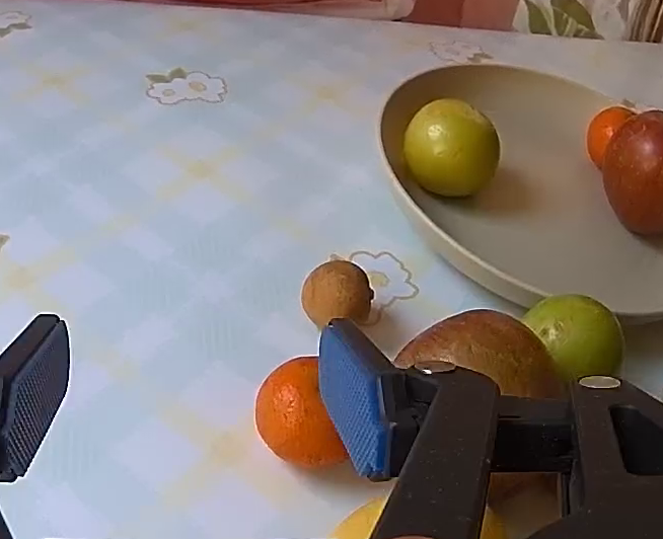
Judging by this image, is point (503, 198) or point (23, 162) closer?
point (23, 162)

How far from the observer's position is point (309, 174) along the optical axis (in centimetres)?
36.8

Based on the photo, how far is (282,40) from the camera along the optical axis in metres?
0.47

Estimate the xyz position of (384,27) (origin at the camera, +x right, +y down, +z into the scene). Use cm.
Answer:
(4.0, -16.4, 50.6)

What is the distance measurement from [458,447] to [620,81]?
0.50 meters

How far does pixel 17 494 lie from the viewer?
221mm

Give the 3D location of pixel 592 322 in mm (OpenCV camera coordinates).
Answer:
(95, 21, 264)

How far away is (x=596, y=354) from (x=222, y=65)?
27.5 cm

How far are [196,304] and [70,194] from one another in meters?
0.08

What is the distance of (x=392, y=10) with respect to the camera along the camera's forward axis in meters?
0.64

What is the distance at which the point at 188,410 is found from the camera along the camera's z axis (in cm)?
26.0

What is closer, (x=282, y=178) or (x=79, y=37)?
(x=282, y=178)

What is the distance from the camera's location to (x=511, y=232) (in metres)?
0.36

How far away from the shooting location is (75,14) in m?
0.44

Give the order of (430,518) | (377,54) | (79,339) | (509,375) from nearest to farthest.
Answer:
(430,518) < (509,375) < (79,339) < (377,54)

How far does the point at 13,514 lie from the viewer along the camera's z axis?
0.21 meters

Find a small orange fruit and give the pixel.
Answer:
(605, 134)

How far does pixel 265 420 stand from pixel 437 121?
0.567ft
